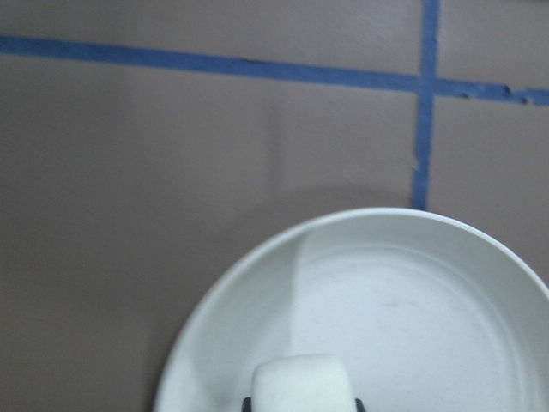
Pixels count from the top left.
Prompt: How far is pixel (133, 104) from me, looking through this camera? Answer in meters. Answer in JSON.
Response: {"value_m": 0.205}

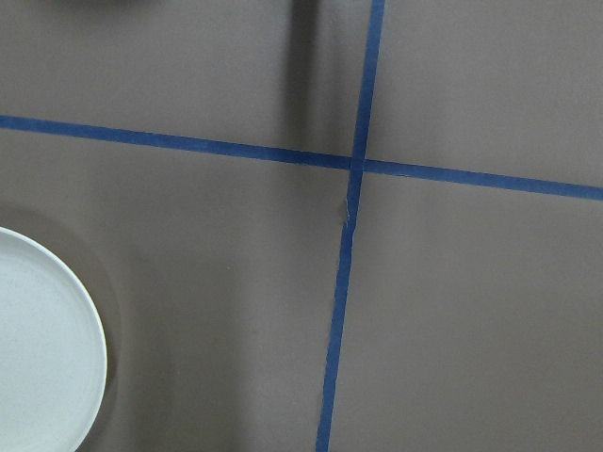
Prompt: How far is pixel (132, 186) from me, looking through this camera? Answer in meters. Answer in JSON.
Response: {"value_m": 0.329}

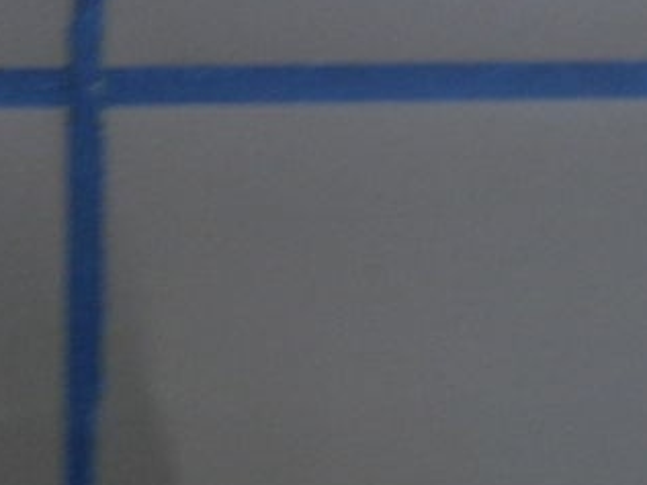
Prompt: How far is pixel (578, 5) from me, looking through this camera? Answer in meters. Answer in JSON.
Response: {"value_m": 0.260}

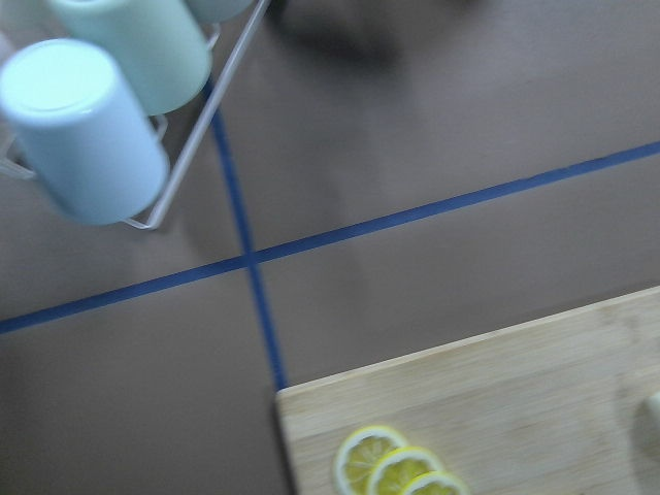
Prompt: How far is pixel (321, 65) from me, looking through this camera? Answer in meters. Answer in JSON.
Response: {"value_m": 0.407}

